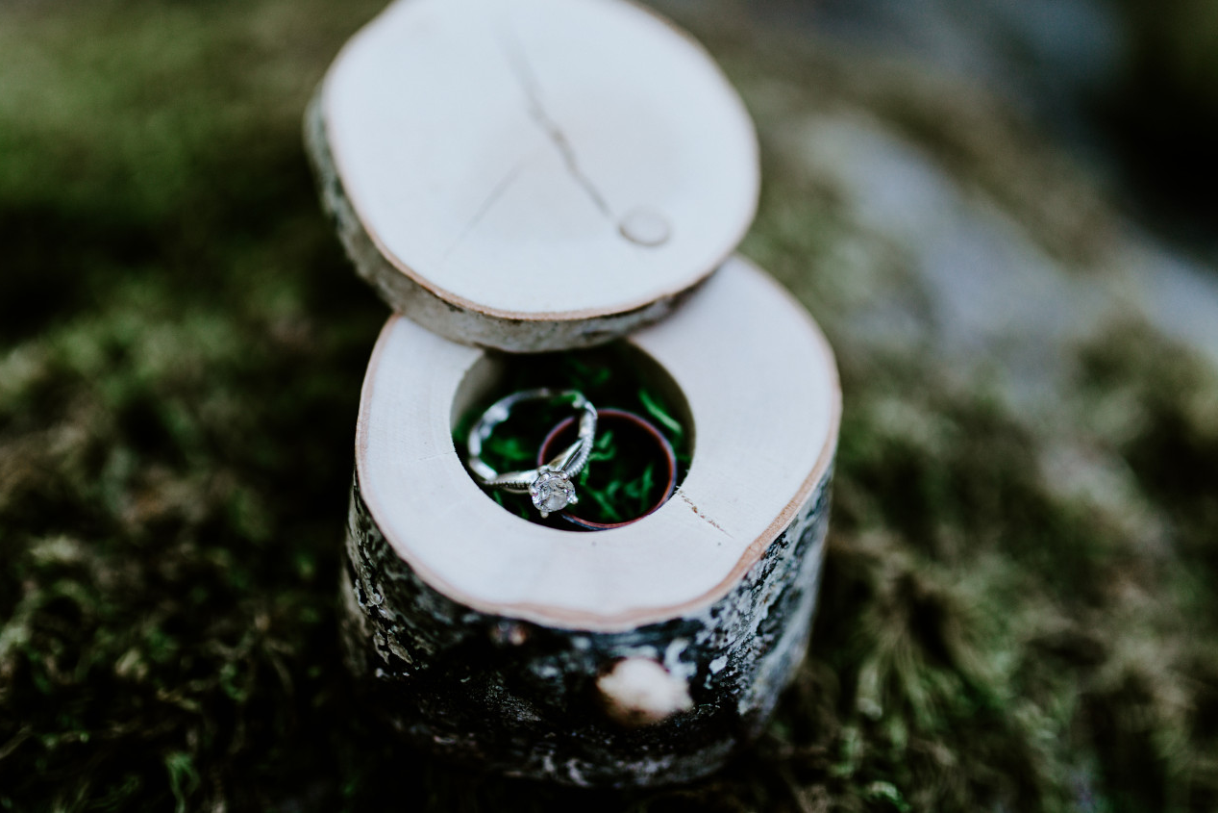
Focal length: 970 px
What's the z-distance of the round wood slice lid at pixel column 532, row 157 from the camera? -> 15.7 cm
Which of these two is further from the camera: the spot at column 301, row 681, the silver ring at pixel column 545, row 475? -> the spot at column 301, row 681
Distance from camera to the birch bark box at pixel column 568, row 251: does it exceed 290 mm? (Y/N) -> N
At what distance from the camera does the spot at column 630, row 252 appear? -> 14.7 cm
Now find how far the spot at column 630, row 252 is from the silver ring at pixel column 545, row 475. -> 3.7 cm
